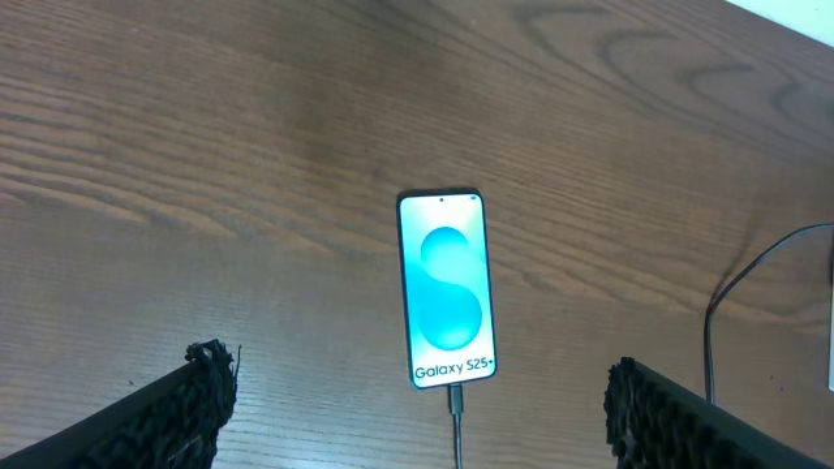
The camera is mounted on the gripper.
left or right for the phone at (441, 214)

Right!

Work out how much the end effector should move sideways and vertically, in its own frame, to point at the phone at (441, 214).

1.7 cm to the right, then 6.8 cm down

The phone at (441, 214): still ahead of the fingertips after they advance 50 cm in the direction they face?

Nope

